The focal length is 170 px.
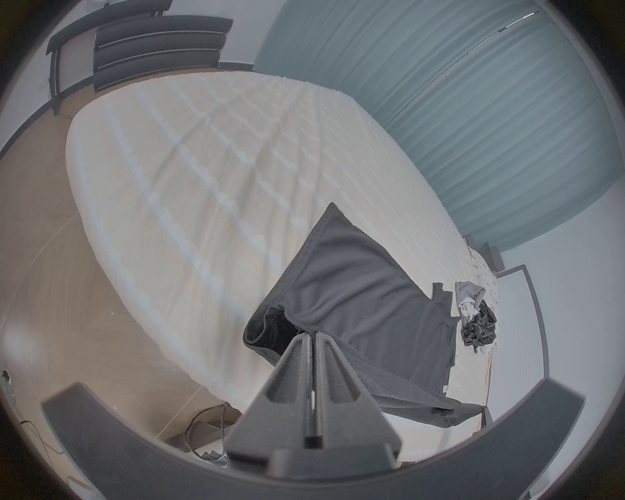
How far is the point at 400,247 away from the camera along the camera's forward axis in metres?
0.418

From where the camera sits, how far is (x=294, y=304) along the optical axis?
20.5cm

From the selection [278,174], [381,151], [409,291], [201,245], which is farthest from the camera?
[381,151]

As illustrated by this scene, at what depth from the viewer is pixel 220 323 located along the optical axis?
0.157m

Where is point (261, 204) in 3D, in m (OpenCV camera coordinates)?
(-0.076, -0.066, 0.238)

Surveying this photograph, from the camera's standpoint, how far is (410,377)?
0.879 feet

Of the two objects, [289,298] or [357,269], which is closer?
[289,298]

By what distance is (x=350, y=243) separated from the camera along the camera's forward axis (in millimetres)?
304

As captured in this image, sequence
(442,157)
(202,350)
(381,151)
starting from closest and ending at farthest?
(202,350) → (381,151) → (442,157)

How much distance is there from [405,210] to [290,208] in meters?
0.459

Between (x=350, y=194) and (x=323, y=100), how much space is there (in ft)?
1.977

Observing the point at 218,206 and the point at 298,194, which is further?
the point at 298,194

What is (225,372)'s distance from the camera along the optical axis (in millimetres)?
141

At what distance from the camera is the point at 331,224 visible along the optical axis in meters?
0.296

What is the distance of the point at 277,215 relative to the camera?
0.247 metres

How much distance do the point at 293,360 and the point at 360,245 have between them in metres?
0.275

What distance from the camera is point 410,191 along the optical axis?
675 mm

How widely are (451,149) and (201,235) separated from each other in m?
1.736

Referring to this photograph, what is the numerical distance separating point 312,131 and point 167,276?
0.472 meters

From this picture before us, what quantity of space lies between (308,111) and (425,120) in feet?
4.008

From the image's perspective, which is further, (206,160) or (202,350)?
(206,160)

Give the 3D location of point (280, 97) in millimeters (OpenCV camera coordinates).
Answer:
(-101, -467, 404)

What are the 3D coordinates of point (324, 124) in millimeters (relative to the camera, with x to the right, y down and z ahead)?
(37, -414, 478)
